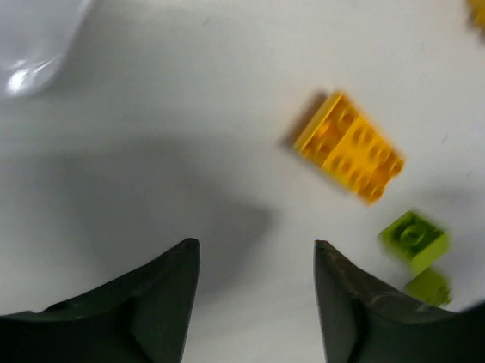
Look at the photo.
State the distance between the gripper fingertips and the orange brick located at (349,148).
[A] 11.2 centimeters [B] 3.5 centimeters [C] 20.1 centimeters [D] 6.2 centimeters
D
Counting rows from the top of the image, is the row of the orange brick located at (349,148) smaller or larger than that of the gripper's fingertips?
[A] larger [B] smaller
B
